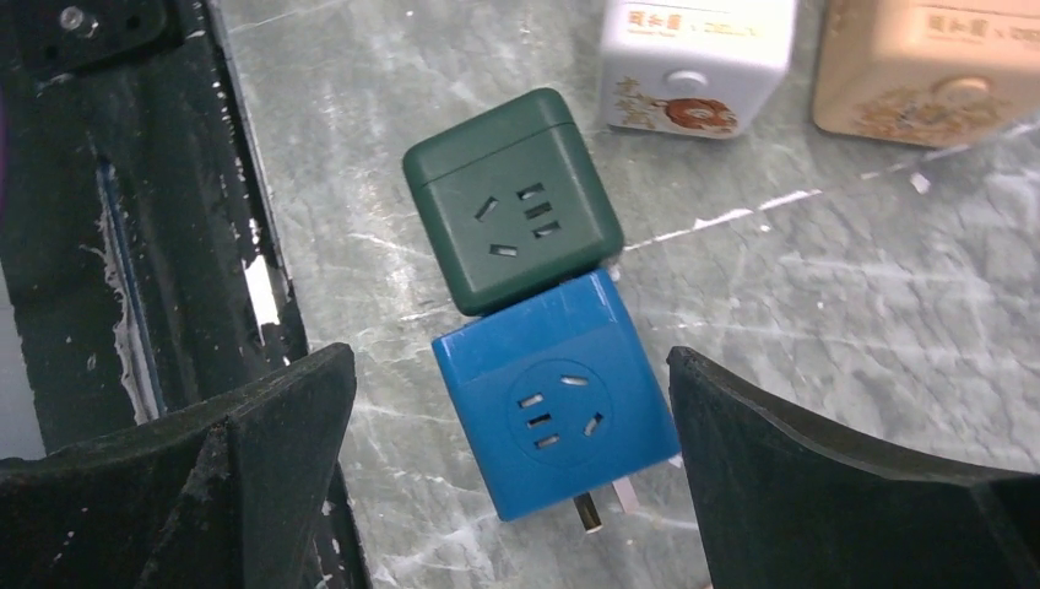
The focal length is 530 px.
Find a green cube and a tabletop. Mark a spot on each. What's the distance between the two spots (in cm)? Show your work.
Green cube: at (512, 203), depth ≈ 16.1 cm
Tabletop: at (857, 306), depth ≈ 20.5 cm
Difference across the image ≈ 13.6 cm
Depth difference = 20.5 - 16.1 = 4.4 cm
Distance = √(difference across the image² + depth difference²) = √(13.6² + 4.4²) = 14.3 cm
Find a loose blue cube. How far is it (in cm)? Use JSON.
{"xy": [553, 394], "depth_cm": 15.5}
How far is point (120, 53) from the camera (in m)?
0.232
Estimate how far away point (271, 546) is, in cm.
10.2
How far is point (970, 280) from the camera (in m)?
0.201
